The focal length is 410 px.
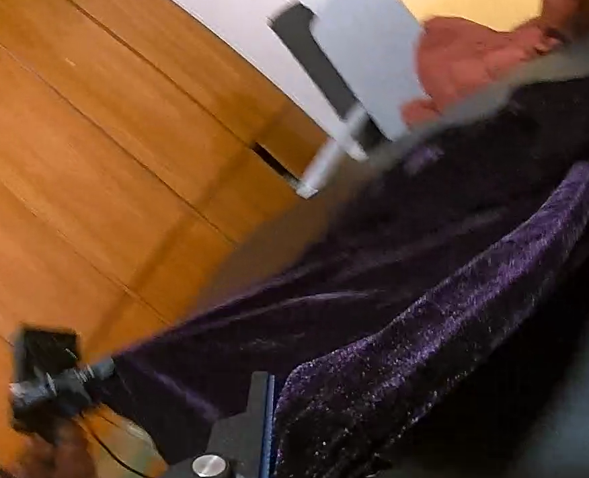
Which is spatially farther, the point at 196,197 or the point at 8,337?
the point at 196,197

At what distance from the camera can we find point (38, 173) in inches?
49.11

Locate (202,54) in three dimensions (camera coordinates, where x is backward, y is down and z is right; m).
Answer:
(-1.741, -0.857, -0.413)

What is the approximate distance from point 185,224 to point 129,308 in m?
0.377

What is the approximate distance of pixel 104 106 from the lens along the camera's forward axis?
4.711ft

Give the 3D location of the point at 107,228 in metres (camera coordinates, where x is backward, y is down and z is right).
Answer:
(-1.343, -0.046, -0.651)

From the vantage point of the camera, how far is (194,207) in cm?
153.7

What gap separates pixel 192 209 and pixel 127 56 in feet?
2.436

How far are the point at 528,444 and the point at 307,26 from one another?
5.114 ft

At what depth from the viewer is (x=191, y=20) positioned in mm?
1763

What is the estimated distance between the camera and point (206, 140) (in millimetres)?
1637

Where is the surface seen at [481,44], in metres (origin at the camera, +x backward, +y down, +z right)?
(-0.796, -0.447, 0.420)

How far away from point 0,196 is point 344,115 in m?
1.302

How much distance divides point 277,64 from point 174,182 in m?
0.752

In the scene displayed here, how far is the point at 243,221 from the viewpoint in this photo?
5.357ft

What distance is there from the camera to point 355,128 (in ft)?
4.460

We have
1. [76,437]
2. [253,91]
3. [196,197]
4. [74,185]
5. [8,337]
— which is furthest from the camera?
[253,91]

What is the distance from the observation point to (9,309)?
3.595 ft

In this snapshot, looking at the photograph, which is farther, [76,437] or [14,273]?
[14,273]

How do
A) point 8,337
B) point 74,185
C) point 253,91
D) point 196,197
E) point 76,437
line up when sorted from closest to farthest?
point 76,437 → point 8,337 → point 74,185 → point 196,197 → point 253,91

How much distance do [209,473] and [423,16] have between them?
1236 mm

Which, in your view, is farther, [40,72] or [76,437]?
[40,72]

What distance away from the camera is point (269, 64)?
180.8cm
